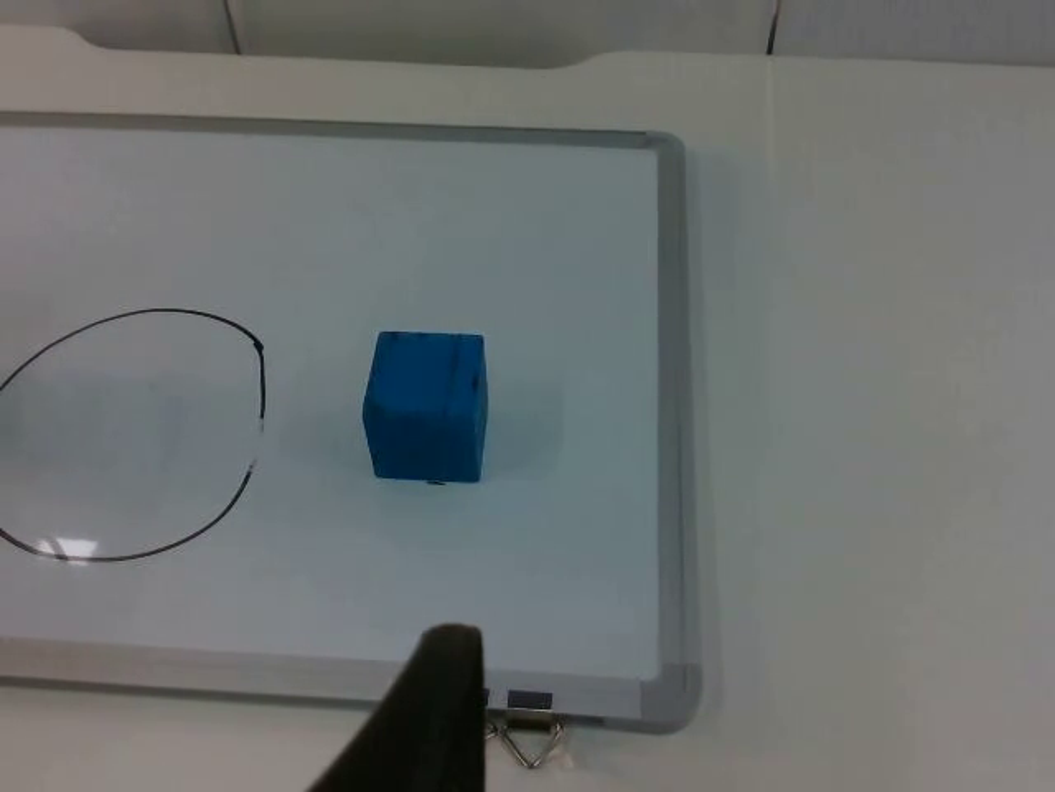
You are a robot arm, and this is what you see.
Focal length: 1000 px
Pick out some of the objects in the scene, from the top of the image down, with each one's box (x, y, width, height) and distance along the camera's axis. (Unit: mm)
1. whiteboard: [0, 119, 676, 602], 550 mm
2. blue cube: [363, 332, 125, 150], 437 mm

